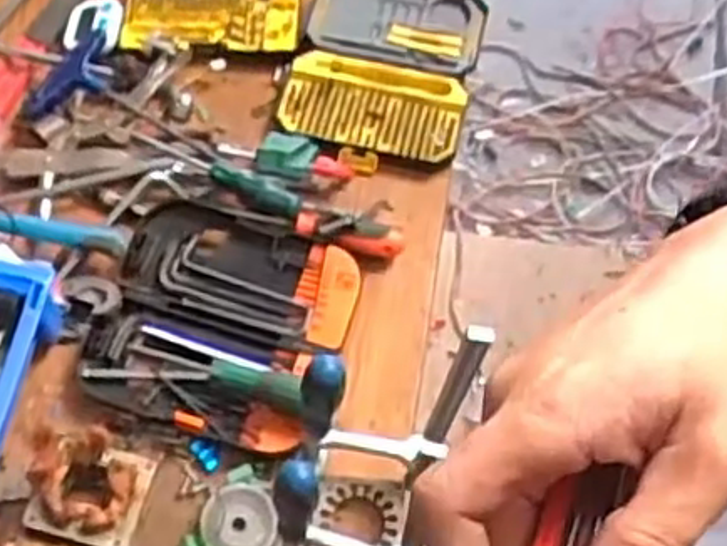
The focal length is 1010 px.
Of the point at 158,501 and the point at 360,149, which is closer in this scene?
the point at 158,501

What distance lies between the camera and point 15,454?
2.843ft

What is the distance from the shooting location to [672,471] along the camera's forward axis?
26.9 cm

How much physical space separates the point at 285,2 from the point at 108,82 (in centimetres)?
21.9

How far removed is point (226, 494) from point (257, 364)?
0.120 m

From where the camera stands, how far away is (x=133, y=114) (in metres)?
1.034

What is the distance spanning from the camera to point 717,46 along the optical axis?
223.9cm

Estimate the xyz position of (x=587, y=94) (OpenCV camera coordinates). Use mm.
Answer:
(473, -377, 2123)

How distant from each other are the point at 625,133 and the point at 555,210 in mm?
267

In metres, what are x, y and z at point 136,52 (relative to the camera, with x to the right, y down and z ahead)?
(-0.244, -0.237, 1.065)

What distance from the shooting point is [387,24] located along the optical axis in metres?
1.100

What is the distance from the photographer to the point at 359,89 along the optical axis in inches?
42.04

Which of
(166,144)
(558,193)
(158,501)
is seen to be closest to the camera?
(158,501)

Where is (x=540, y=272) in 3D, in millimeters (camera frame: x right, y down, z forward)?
(317, -3, 1823)

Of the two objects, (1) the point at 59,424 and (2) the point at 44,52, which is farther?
(2) the point at 44,52

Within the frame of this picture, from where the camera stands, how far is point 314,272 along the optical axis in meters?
0.937

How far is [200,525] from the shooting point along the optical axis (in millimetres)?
826

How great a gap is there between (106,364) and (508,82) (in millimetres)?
1440

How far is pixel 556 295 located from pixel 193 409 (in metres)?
1.021

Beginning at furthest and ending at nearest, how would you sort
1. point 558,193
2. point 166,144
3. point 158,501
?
point 558,193
point 166,144
point 158,501

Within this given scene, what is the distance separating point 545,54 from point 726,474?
2.021 m

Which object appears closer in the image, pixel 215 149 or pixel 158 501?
pixel 158 501

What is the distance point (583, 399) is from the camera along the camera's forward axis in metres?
0.267
